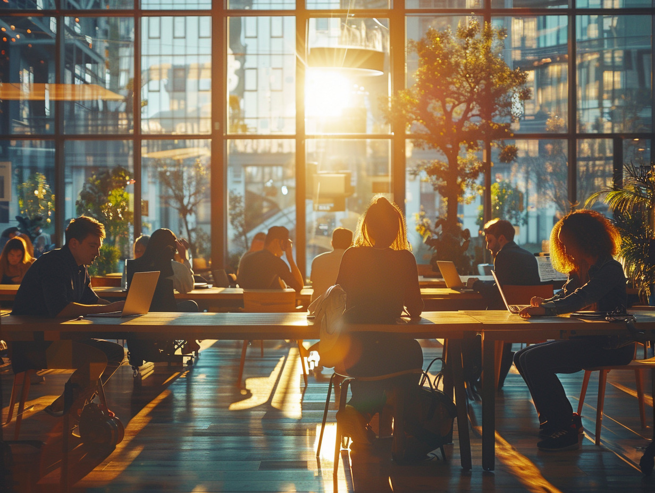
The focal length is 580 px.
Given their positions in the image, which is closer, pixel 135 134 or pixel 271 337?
pixel 271 337

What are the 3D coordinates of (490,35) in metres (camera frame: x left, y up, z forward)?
(-2.08, 2.68, 7.32)

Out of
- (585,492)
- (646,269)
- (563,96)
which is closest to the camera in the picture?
(585,492)

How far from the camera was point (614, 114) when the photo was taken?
28.5ft

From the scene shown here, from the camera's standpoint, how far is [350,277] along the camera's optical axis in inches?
116

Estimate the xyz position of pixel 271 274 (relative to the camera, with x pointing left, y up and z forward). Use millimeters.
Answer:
(504, -251, 5176)

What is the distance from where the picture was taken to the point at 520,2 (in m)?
8.75

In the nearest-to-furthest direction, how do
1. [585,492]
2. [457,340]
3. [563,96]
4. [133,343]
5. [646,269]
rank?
1. [585,492]
2. [457,340]
3. [133,343]
4. [646,269]
5. [563,96]

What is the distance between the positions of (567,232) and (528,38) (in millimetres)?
6550

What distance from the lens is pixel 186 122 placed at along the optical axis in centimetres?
885

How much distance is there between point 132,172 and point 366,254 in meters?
6.82

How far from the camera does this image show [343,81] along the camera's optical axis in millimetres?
8984

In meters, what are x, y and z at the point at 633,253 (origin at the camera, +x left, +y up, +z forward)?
(-3.24, -0.08, 6.10)

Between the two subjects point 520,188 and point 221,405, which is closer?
point 221,405

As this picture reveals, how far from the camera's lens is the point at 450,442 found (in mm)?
3342

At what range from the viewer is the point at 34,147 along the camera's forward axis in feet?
28.9

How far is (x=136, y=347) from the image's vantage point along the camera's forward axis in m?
4.11

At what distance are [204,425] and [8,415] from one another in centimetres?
132

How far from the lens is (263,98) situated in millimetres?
8906

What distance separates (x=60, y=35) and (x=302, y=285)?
638cm

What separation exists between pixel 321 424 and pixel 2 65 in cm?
793

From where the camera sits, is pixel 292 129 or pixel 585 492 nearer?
pixel 585 492

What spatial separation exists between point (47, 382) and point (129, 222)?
14.2 ft
